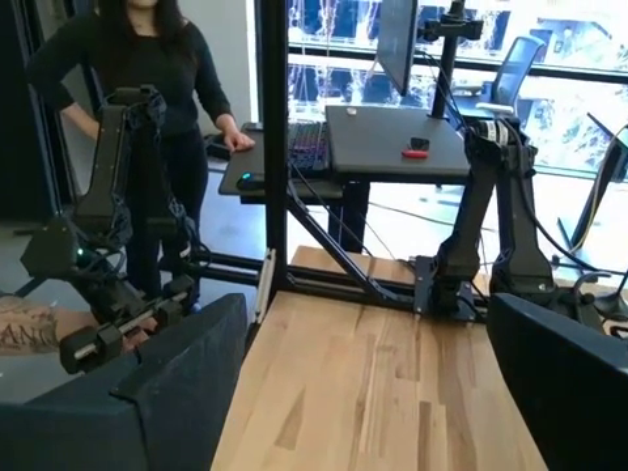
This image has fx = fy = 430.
camera range to the spot at pixel (606, 437) (m)	0.07
camera range to the spot at pixel (484, 69) (m)	3.38
camera range to the spot at pixel (431, 313) (m)	0.88
camera range to the spot at pixel (29, 366) (m)	1.81
camera range to the spot at pixel (334, 212) (m)	1.30
